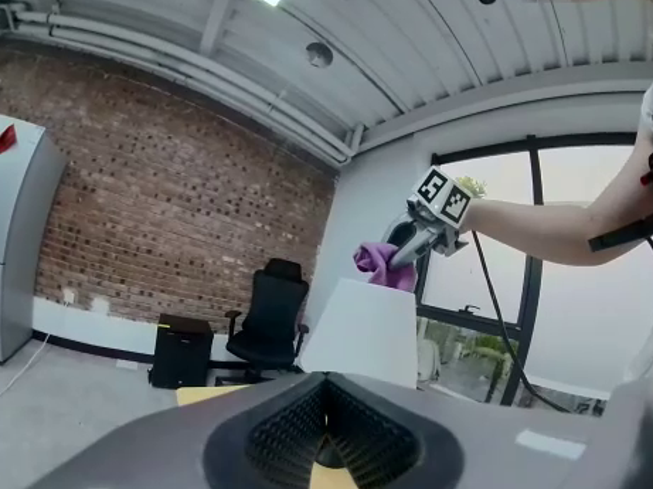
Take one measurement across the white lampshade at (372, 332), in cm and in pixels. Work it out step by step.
True size ≈ 16.8 cm
Opposite edges: (318, 324), (416, 339)
Size in the image = √((416 − 318)² + (339 − 324)²) = 99 px
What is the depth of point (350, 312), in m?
0.33
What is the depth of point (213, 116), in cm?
165.5
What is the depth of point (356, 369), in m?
0.29
